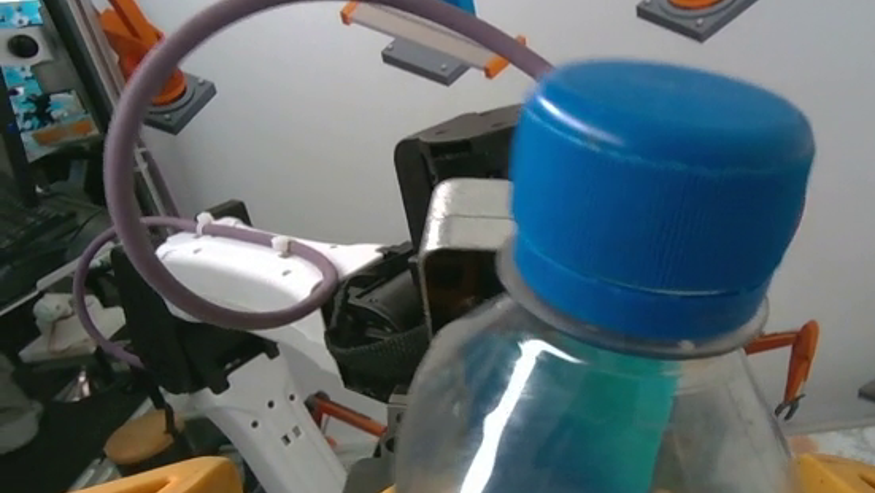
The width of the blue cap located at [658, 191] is 30 mm.
